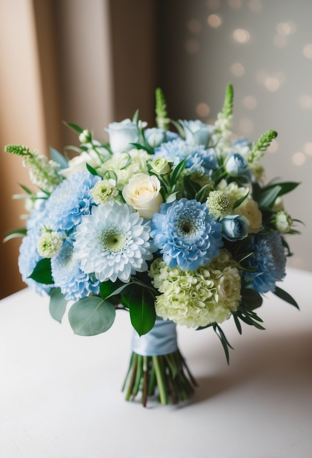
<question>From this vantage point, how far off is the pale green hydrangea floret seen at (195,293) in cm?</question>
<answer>66.9 centimetres.</answer>
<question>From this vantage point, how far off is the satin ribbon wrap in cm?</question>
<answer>78.1 centimetres.</answer>
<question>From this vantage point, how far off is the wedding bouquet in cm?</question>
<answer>66.9 centimetres.</answer>
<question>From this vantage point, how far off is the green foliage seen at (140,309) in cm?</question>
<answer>68.9 centimetres.</answer>
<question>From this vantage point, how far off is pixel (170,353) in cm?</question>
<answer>79.6 centimetres.</answer>
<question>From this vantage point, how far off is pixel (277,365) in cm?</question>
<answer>86.2 centimetres.</answer>
